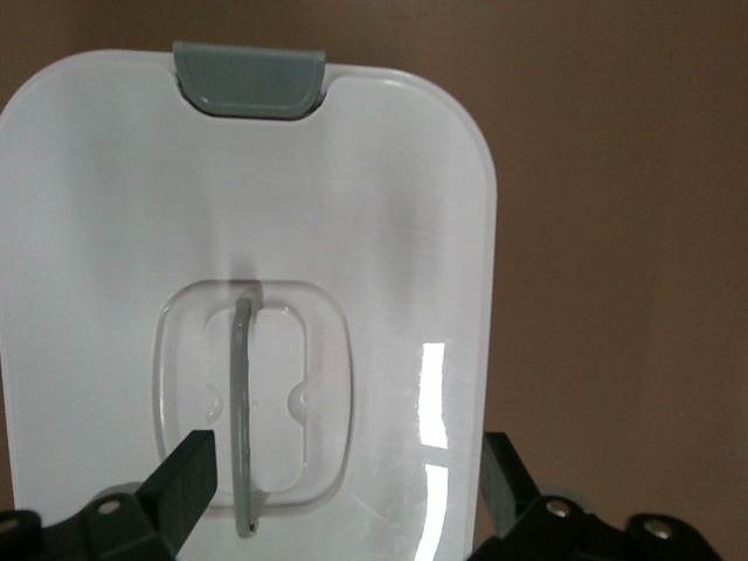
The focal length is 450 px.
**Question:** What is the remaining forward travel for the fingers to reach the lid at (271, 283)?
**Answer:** Still 0.058 metres.

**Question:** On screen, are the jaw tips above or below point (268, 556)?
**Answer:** In the photo, the jaw tips are above point (268, 556).

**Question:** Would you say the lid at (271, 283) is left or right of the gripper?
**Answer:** It's left for the lid at (271, 283).

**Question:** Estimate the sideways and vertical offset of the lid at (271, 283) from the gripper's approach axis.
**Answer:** It's 0.041 metres left and 0.058 metres up.

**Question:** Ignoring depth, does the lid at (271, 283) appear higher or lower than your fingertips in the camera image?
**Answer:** The lid at (271, 283) is higher in the camera image.

